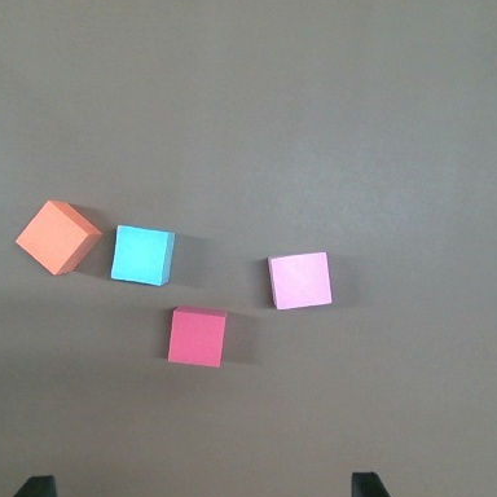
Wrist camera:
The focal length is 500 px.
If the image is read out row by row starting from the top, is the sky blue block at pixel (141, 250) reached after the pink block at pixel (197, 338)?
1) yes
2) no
2
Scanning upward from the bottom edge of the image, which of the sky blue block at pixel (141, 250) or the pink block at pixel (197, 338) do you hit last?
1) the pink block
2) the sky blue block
2
